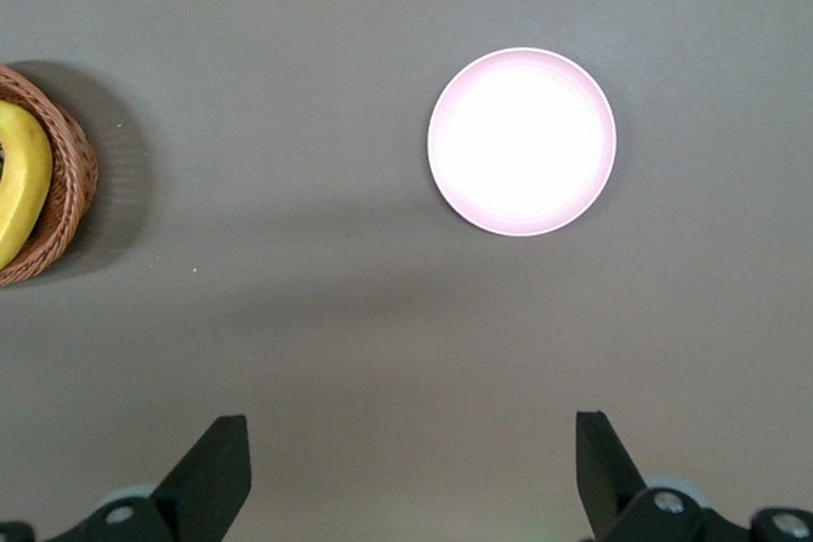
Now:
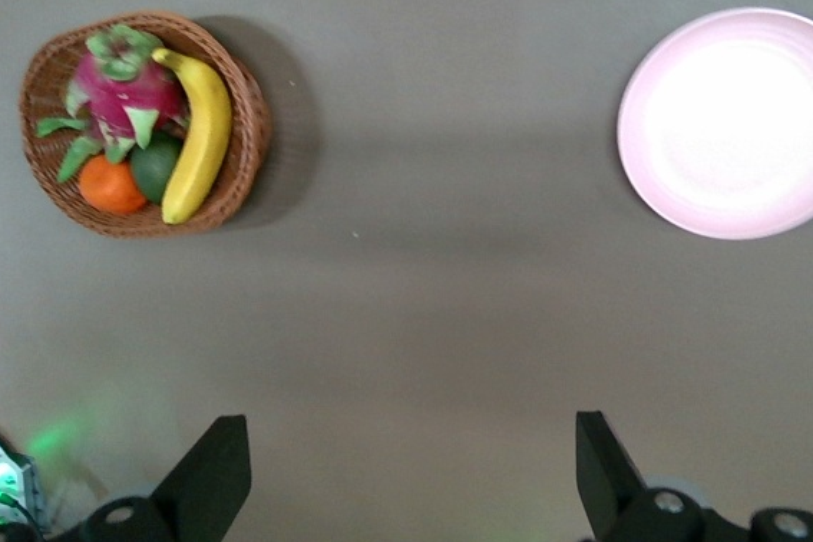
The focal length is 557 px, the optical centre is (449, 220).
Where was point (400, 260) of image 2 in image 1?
[242, 290]
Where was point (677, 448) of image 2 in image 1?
[512, 431]
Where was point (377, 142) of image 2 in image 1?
[211, 178]
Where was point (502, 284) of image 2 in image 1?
[342, 301]
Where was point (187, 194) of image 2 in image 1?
[0, 242]
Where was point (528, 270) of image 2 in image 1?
[364, 285]
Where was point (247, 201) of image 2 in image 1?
[73, 244]
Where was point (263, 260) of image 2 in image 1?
[94, 307]
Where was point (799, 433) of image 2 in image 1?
[605, 398]
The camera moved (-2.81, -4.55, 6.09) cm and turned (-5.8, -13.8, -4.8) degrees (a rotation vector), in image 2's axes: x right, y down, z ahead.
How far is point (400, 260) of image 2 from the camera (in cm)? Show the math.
Match in image 1: (242, 290)
Lens distortion: small
Without the rotation = (242, 290) rotated by (5.8, 13.8, 4.8) degrees = (383, 220)
Shift in y = 220 - 260 = -40 px
Pixels from centre = 220 - 220 = 0 px
Depth = (focal length * move down - pixels from centre * move ahead) / shift = (557 * (-4.55) - 0 * 6.09) / (-40) = (-2534.35 - 0) / (-40) = -2534.35 / (-40) = 63.4 cm
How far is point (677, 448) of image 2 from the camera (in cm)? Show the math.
Match in image 1: (512, 431)
Lens distortion: small
Without the rotation = (512, 431) rotated by (5.8, 13.8, 4.8) degrees = (633, 388)
Shift in y = 388 - 448 = -60 px
Pixels from centre = 388 - 220 = 168 px
Depth = (focal length * move down - pixels from centre * move ahead) / shift = (557 * (-4.55) - 168 * 6.09) / (-60) = (-2534.35 - 1023.12) / (-60) = -3557.47 / (-60) = 59.3 cm
